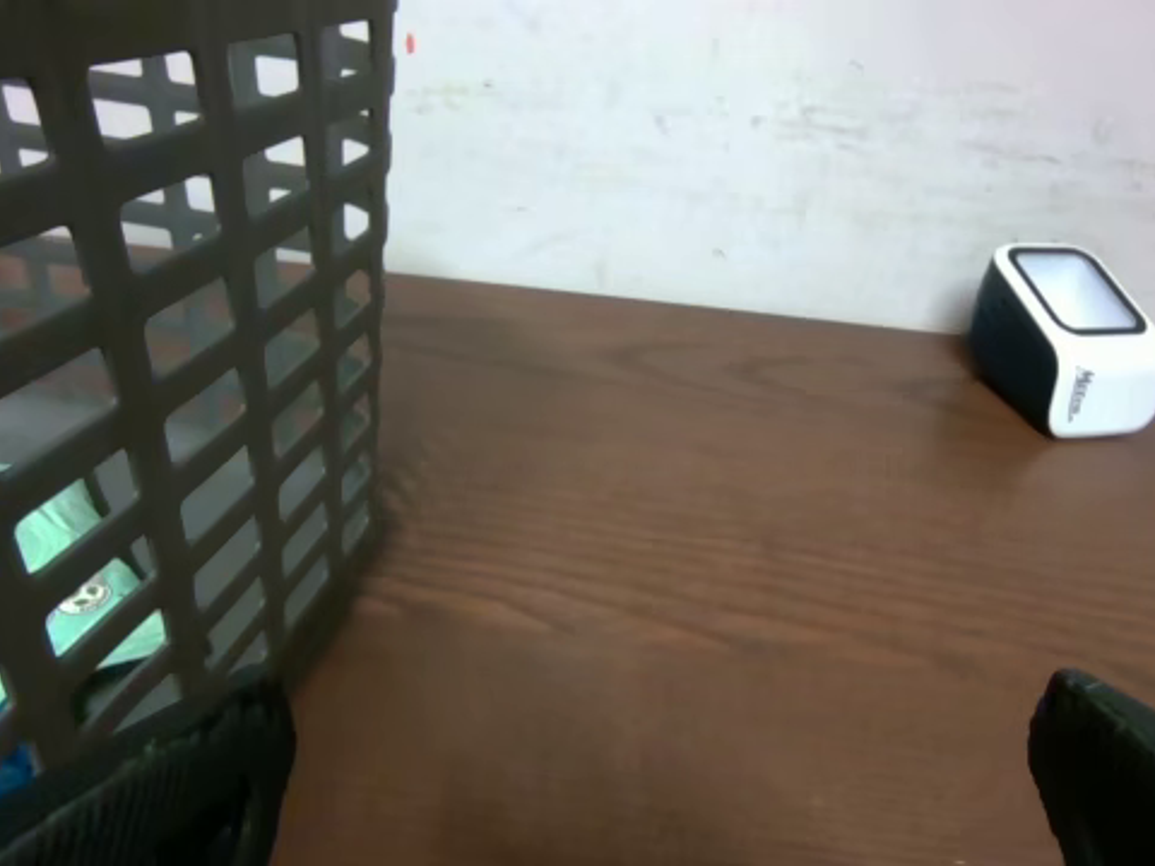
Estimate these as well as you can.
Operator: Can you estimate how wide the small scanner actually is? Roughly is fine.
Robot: Somewhere near 140mm.
